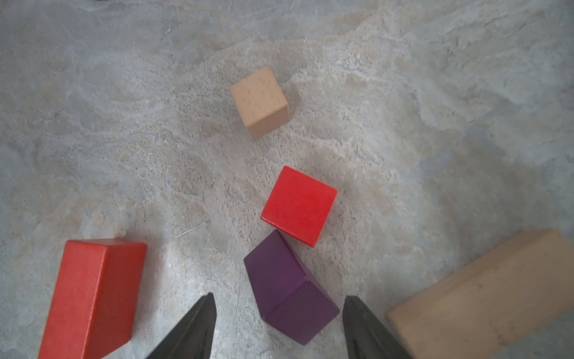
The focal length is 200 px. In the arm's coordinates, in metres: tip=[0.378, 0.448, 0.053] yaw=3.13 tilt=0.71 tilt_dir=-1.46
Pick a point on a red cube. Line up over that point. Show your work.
Red cube: pixel (298, 205)
Spot straight below the gripper: (282, 299)
Error right in the picture ≈ 0.009 m
Error up in the picture ≈ 0.042 m
Picture right, in the arm's axes = (cos(yaw), sin(yaw)) = (cos(3.13), sin(3.13)) = (-1.000, 0.012)
Picture up, in the arm's axes = (-sin(yaw), cos(yaw)) = (-0.012, -1.000)
Move = error right × picture right + error up × picture up = 0.009 × (-1.000, 0.012) + 0.042 × (-0.012, -1.000) = (-0.010, -0.042) m
New position = tip + move = (0.378, 0.448) + (-0.010, -0.042) = (0.368, 0.406) m
Length of the move = √((-0.010)² + (-0.042)²) = 0.043 m
Lined up before moving (within 0.02 m)? 0.043 ≥ 0.02, so no
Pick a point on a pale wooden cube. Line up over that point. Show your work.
Pale wooden cube: pixel (261, 102)
Spot straight below the gripper: (282, 299)
Error right in the picture ≈ -0.014 m
Error up in the picture ≈ 0.103 m
Picture right, in the arm's axes = (cos(yaw), sin(yaw)) = (cos(3.13), sin(3.13)) = (-1.000, 0.012)
Picture up, in the arm's axes = (-sin(yaw), cos(yaw)) = (-0.012, -1.000)
Move = error right × picture right + error up × picture up = -0.014 × (-1.000, 0.012) + 0.103 × (-0.012, -1.000) = (0.013, -0.103) m
New position = tip + move = (0.378, 0.448) + (0.013, -0.103) = (0.391, 0.345) m
Length of the move = √(0.013² + (-0.103)²) = 0.104 m
Lined up before moving (within 0.02 m)? 0.104 ≥ 0.02, so no
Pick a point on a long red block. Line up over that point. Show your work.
Long red block: pixel (93, 299)
Spot straight below the gripper: (282, 299)
Error right in the picture ≈ -0.104 m
Error up in the picture ≈ -0.004 m
Picture right, in the arm's axes = (cos(yaw), sin(yaw)) = (cos(3.13), sin(3.13)) = (-1.000, 0.012)
Picture up, in the arm's axes = (-sin(yaw), cos(yaw)) = (-0.012, -1.000)
Move = error right × picture right + error up × picture up = -0.104 × (-1.000, 0.012) + (-0.004) × (-0.012, -1.000) = (0.104, 0.003) m
New position = tip + move = (0.378, 0.448) + (0.104, 0.003) = (0.482, 0.451) m
Length of the move = √(0.104² + 0.003²) = 0.104 m
Lined up before moving (within 0.02 m)? 0.104 ≥ 0.02, so no
